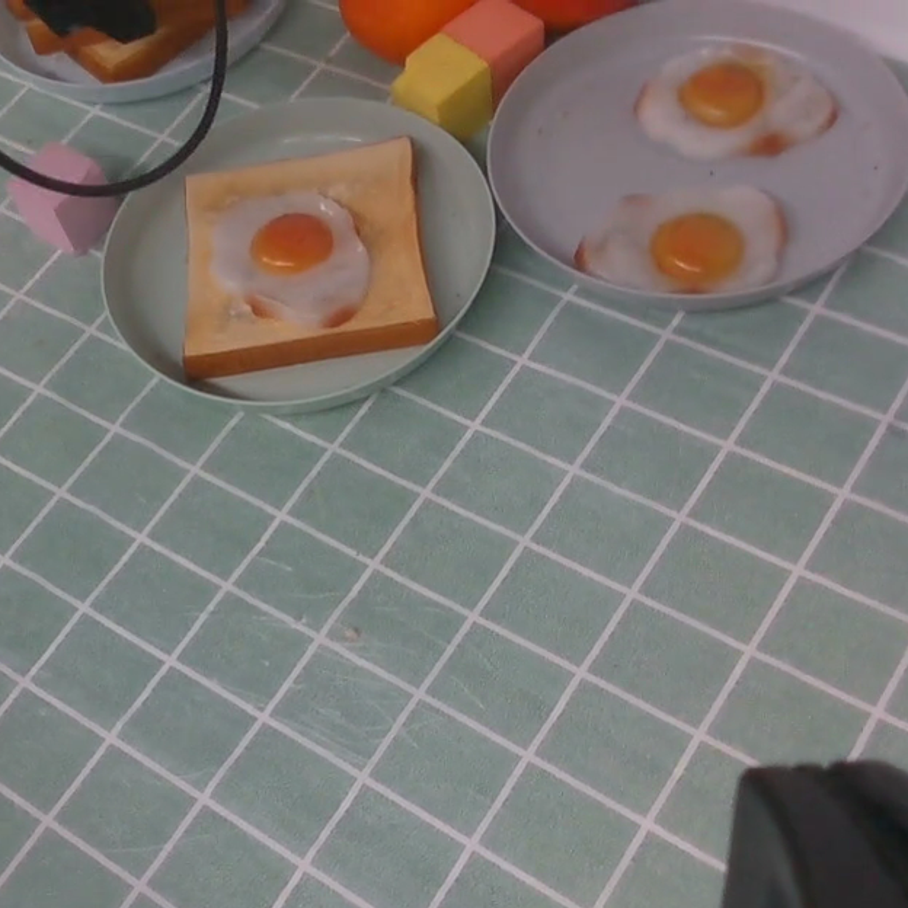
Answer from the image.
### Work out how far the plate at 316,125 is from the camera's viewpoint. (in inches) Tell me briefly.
The depth of the plate at 316,125 is 26.1in.

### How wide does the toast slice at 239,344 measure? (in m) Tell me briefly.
For the toast slice at 239,344, the width is 0.109m.

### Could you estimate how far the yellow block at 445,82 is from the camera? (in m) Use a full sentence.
The range from the camera to the yellow block at 445,82 is 0.627m.

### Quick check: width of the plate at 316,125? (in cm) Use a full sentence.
Side to side, the width of the plate at 316,125 is about 18.1cm.

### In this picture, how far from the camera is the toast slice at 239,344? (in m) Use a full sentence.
The camera sees the toast slice at 239,344 at a depth of 0.590m.

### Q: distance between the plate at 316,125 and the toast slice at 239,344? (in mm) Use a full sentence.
The segment joining the plate at 316,125 and the toast slice at 239,344 has a length of 145mm.

